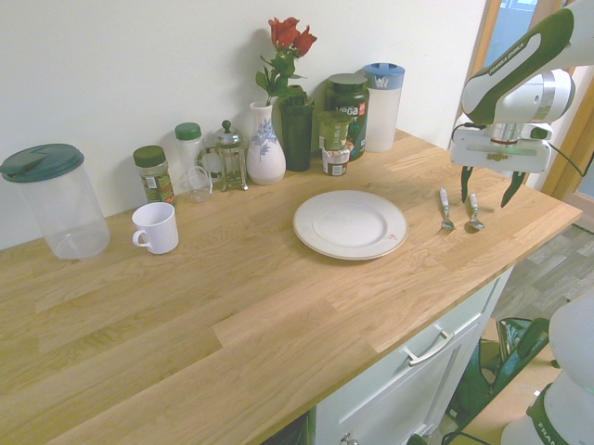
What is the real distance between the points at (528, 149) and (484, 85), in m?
0.248
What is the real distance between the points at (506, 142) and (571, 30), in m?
0.331
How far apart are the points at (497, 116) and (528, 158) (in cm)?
20.0
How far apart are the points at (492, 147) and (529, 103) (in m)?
0.179
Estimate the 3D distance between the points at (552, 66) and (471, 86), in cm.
15.5
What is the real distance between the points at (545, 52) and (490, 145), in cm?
32.5
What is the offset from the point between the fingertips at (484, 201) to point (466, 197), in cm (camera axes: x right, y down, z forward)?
-4.6, -0.9, -0.1
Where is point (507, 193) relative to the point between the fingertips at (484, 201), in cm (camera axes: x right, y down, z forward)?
3.4, -1.7, -3.5
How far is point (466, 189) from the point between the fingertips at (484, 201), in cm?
5.9
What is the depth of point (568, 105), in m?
0.631
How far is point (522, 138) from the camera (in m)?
0.756
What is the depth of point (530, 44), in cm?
52.0
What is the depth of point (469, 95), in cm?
66.3
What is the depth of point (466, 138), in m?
0.810
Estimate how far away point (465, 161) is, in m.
0.836
